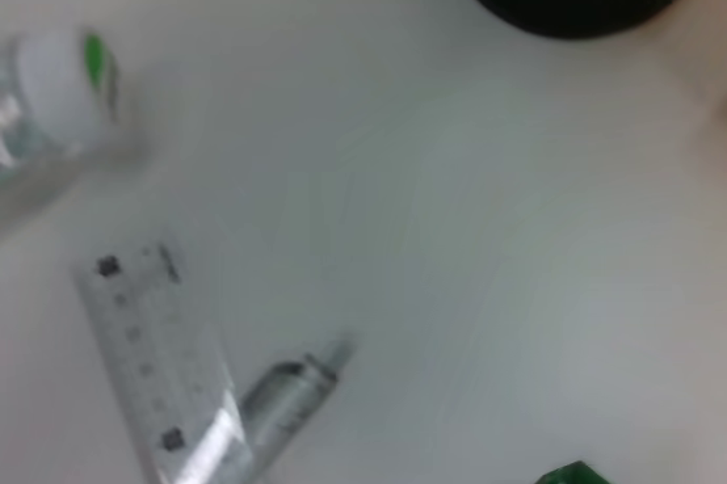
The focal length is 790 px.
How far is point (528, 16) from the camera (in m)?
0.239
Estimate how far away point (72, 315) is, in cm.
23.1
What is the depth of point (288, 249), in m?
0.231
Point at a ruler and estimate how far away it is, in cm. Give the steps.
Pixel: (159, 339)
Opposite edges: (128, 422), (232, 387)
Apparent size = sqrt((232 - 128)^2 + (422 - 387)^2) = 110 px
True size: about 3.0 cm
Distance = focal length * true size / apparent size = 790 * 3.0 / 110 = 21.5 cm
